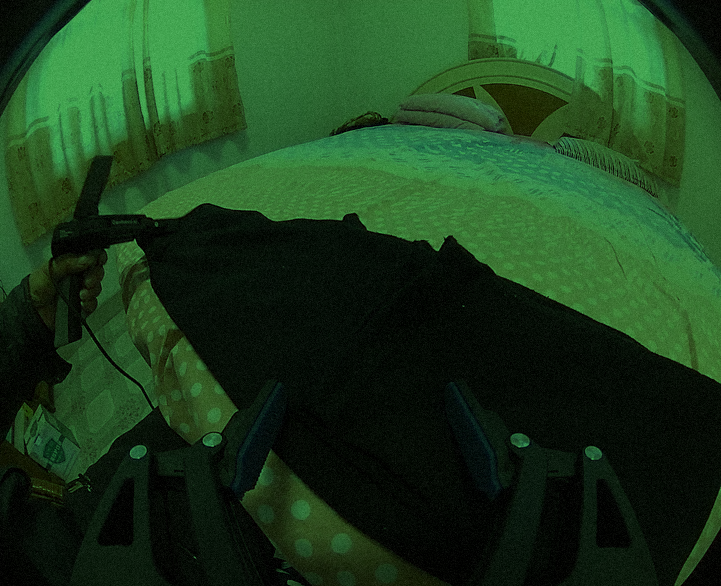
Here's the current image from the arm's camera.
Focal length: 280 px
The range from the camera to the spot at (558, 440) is 0.087 m.
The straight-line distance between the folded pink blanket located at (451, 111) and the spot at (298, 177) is 1.160 m.
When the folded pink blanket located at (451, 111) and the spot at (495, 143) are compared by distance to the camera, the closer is the spot at (495, 143).
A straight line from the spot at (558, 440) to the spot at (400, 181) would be 0.420 m long.
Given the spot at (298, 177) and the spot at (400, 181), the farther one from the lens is the spot at (298, 177).
